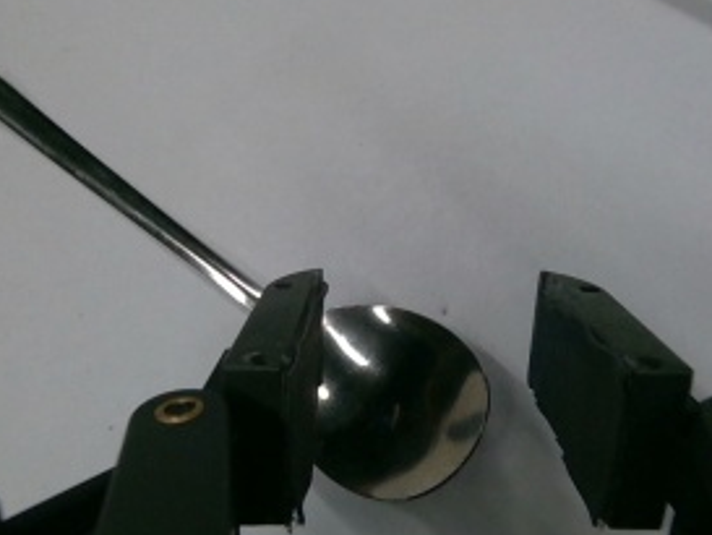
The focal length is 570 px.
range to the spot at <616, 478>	70 mm
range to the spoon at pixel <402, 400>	96 mm
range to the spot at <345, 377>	99 mm
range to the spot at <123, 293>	139 mm
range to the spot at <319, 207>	142 mm
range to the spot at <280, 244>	139 mm
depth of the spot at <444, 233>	134 mm
